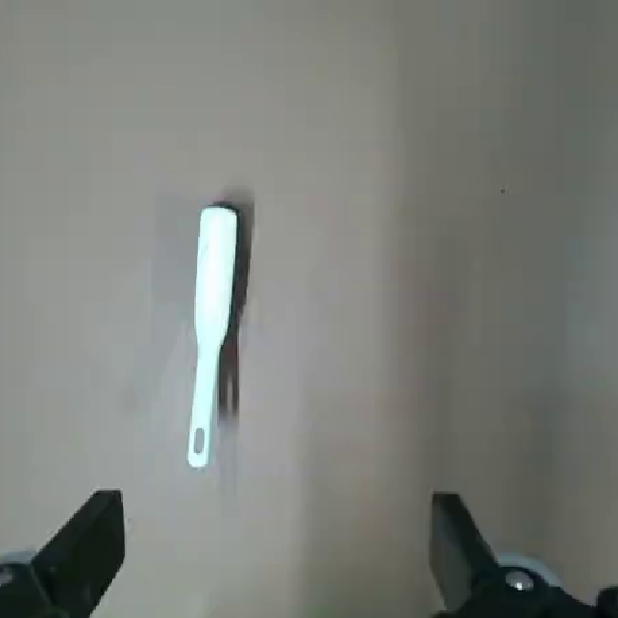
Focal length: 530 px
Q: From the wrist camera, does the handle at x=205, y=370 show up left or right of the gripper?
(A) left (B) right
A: A
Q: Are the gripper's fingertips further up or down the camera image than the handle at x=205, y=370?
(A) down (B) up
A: A
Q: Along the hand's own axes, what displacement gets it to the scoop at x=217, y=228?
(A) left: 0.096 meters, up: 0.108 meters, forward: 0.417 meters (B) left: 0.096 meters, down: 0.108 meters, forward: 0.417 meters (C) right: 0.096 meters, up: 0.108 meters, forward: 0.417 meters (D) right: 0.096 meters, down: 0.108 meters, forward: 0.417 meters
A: A
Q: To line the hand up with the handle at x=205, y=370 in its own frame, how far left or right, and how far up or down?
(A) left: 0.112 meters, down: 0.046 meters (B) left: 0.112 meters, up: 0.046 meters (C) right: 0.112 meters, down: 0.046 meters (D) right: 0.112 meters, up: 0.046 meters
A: A
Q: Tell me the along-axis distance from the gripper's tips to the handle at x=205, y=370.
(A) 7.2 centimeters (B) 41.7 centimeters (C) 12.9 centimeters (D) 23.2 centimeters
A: B
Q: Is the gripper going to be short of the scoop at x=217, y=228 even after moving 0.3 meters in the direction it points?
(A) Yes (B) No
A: A
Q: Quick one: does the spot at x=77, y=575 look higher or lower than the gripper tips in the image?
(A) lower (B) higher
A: A
